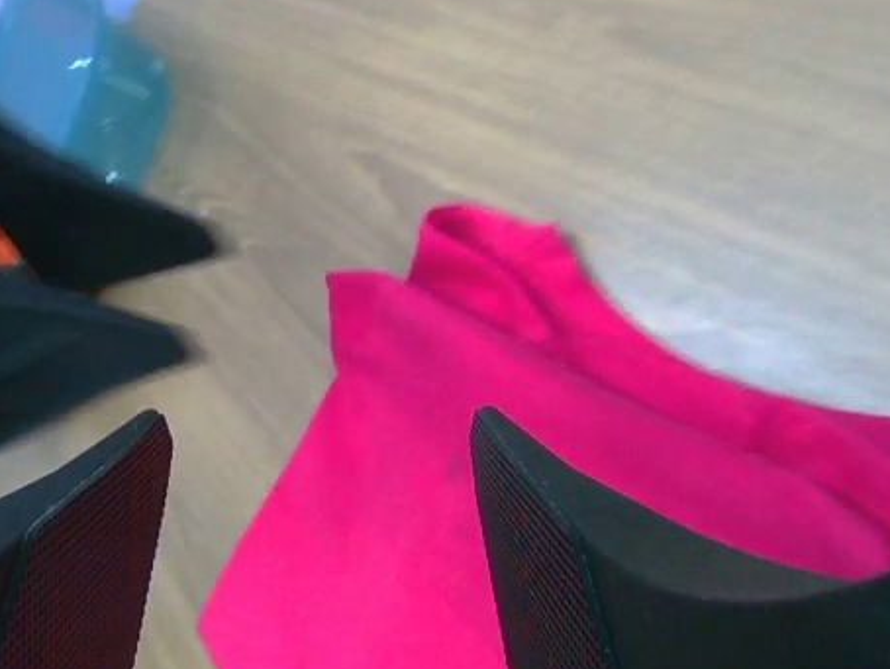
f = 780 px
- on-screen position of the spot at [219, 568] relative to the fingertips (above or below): below
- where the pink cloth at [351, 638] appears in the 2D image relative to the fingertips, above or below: below
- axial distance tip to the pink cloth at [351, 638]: 0.022 m
